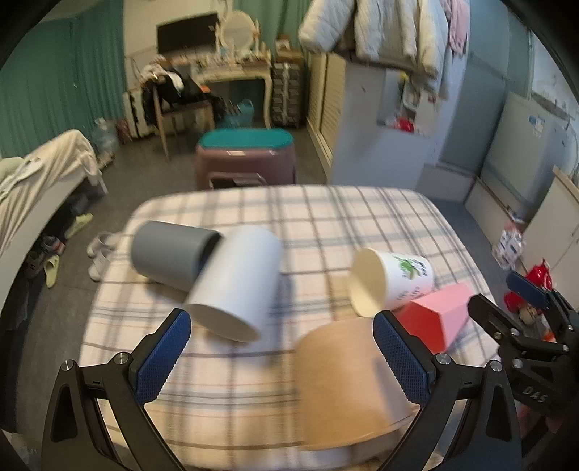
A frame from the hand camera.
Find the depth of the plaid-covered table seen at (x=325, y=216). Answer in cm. about 33.3 cm
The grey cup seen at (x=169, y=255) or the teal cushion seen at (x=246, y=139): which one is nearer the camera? the grey cup
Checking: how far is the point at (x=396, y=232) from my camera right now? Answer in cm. about 31.7 cm
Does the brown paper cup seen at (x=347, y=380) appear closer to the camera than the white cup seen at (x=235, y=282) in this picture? yes
